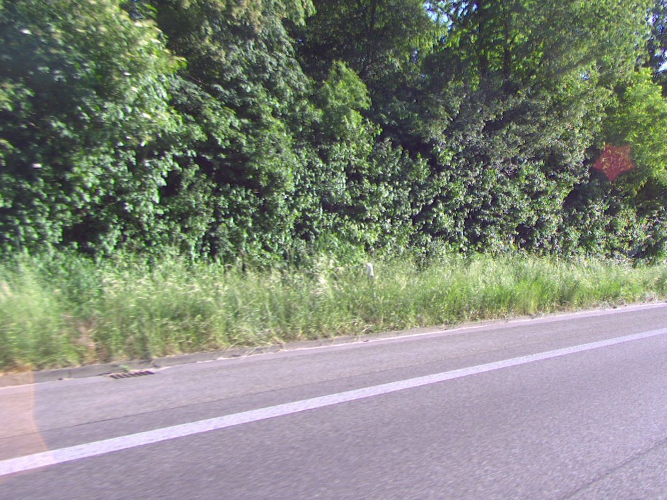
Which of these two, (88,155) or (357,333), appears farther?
(88,155)

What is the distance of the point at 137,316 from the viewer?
25.4ft

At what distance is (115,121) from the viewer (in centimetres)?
1076

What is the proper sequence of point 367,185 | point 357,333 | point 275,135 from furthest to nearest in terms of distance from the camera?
point 367,185 > point 275,135 > point 357,333

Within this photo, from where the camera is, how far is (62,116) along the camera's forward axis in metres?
10.3

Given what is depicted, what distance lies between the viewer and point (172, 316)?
8.06 meters

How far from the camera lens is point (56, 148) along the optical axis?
33.8 ft

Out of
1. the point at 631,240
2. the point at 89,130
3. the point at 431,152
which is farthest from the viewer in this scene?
the point at 631,240

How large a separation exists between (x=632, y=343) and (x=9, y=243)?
10950 mm

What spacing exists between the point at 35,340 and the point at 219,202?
5829 millimetres

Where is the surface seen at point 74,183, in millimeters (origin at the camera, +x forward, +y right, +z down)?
(10334, -4758, -1179)

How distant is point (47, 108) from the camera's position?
10.3m

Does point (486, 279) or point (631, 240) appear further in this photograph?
point (631, 240)

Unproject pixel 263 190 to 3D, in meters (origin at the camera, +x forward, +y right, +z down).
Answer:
(12.93, -1.65, -1.38)

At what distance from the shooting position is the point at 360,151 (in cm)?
1537

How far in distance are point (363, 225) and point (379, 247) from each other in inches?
56.4

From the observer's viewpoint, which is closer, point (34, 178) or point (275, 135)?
point (34, 178)

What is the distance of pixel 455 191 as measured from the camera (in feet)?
54.0

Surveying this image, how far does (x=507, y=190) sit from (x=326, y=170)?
7230mm

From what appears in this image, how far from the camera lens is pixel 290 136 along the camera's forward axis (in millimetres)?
12767

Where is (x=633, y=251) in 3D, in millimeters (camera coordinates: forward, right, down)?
(23824, 14117, 48)

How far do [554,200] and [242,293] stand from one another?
14662 millimetres

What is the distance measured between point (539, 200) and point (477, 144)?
3452 millimetres
